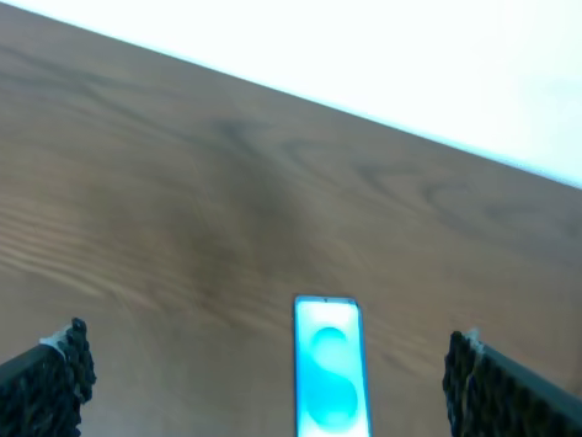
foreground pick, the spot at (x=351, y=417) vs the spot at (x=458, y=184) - The spot at (x=351, y=417).
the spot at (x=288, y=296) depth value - 0.442 m.
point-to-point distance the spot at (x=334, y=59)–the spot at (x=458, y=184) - 0.254 m.
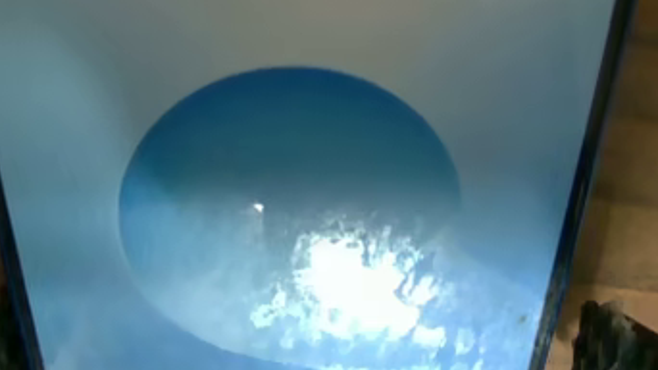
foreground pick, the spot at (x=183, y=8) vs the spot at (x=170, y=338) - The spot at (x=183, y=8).
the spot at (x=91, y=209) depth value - 0.079 m.
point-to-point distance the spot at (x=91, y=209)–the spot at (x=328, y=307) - 0.035 m.
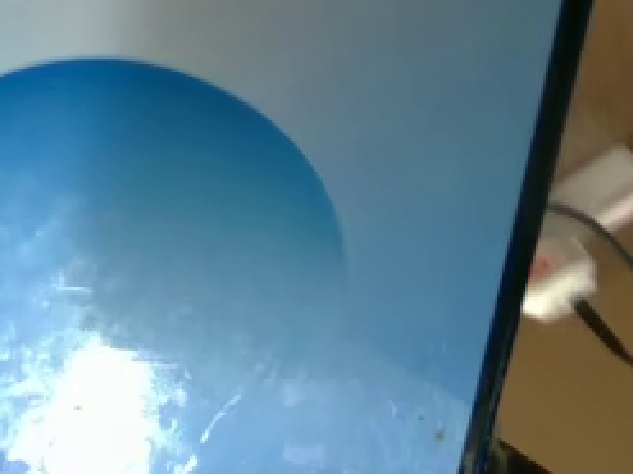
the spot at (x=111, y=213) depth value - 0.072 m.
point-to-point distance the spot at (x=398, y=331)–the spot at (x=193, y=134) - 0.028 m.
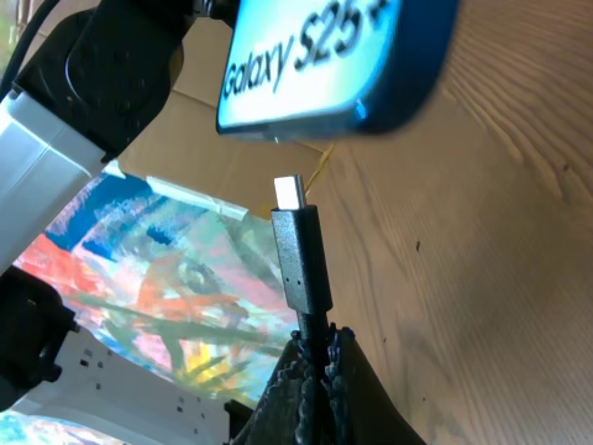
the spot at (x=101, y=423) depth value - 0.343 m.
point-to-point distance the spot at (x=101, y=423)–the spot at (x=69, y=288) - 0.836 m.
